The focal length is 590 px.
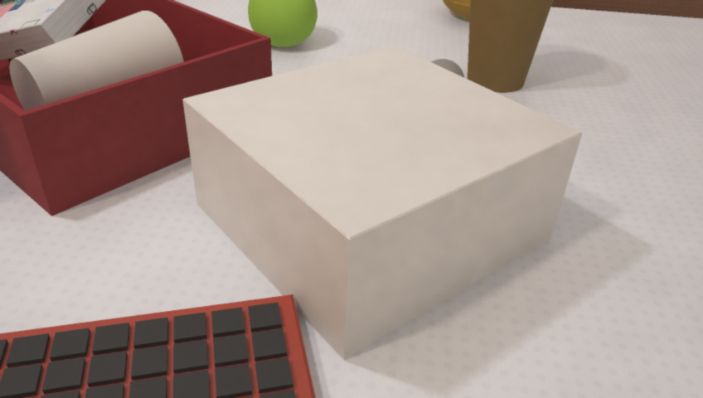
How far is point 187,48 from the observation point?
561mm

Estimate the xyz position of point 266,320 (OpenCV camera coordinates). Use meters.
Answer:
(-0.044, 0.063, 0.307)

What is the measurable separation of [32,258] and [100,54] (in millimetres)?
174

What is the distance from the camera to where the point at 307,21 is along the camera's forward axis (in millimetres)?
639

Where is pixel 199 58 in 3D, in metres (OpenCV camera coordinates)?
(-0.113, -0.104, 0.440)

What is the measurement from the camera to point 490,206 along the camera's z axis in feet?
1.073

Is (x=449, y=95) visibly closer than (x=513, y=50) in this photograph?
Yes

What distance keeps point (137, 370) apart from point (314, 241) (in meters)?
0.102

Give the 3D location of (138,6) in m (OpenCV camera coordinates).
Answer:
(-0.211, -0.192, 0.590)

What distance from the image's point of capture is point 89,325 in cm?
30.4

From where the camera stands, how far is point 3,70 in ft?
1.906

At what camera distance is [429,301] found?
1.104 feet

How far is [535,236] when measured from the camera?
383 millimetres

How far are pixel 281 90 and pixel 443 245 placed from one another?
0.151 metres

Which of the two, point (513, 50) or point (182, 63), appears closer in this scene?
point (182, 63)

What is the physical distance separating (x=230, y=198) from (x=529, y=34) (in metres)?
0.344

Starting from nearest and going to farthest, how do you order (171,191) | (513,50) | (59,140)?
(59,140) < (171,191) < (513,50)

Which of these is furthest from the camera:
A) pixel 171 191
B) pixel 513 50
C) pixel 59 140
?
pixel 513 50

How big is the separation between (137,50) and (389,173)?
27.2cm

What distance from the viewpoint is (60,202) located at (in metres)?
0.400

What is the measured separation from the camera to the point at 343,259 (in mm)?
273

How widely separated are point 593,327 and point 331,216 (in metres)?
0.171

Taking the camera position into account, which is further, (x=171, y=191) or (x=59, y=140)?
(x=171, y=191)
